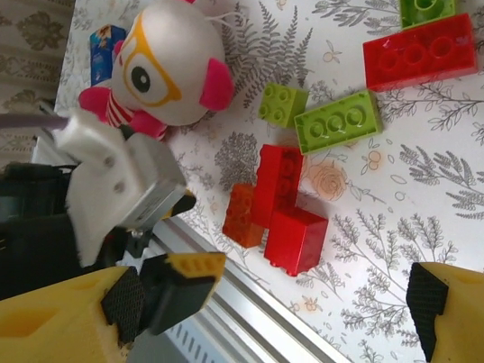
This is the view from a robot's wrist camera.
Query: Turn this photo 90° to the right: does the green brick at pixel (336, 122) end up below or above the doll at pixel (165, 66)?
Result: Below
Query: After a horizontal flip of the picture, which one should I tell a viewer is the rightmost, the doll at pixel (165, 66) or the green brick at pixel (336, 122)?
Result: The doll
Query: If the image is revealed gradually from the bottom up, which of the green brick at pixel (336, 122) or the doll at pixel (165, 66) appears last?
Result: The doll
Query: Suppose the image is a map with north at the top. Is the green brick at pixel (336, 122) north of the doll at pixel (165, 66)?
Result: No
